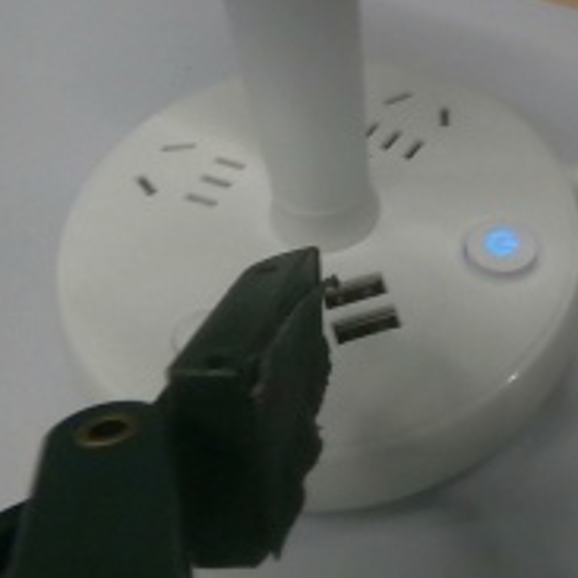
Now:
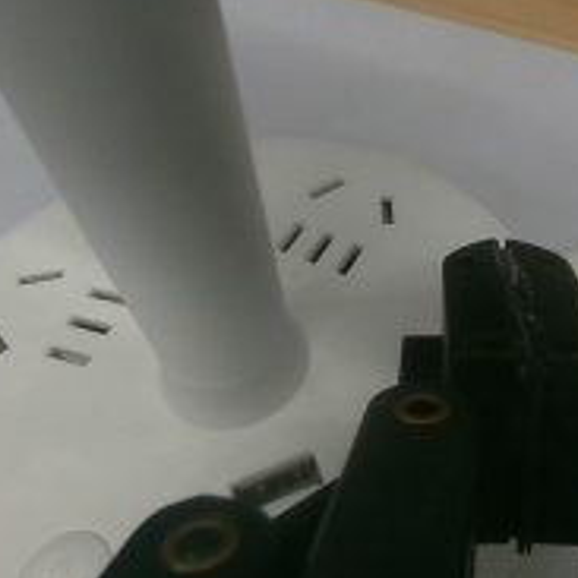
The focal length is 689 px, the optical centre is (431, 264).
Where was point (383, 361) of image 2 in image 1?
[436, 218]
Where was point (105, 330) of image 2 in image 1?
[228, 184]
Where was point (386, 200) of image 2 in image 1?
[445, 110]
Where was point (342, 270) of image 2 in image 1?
[407, 156]
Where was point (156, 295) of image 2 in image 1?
[286, 131]
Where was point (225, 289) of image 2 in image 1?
[333, 132]
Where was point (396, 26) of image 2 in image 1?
out of view
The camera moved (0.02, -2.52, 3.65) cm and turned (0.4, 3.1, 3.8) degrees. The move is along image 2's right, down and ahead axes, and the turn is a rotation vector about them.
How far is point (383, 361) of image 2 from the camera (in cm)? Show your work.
Same point in image 1: (436, 218)
Lens distortion: small
Without the rotation = (436, 218) rotated by (-0.4, -3.1, -3.8) degrees = (396, 224)
Parallax in y = 224 - 361 = -137 px
Pixels from centre = 224 - 264 = -40 px
Depth = (focal length × move down - pixels from centre × move ahead) / parallax = (689 × (-2.52) - (-40) × 3.65) / (-137) = (-1736.28 - (-146)) / (-137) = -1590.28 / (-137) = 11.6 cm
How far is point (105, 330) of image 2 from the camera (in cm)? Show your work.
Same point in image 1: (228, 184)
Lens distortion: small
Without the rotation = (228, 184) rotated by (-0.4, -3.1, -3.8) degrees = (182, 203)
Parallax in y = 203 - 330 = -127 px
Pixels from centre = 203 - 264 = -61 px
Depth = (focal length × move down - pixels from centre × move ahead) / parallax = (689 × (-2.52) - (-61) × 3.65) / (-127) = (-1736.28 - (-222.65)) / (-127) = -1513.63 / (-127) = 11.9 cm
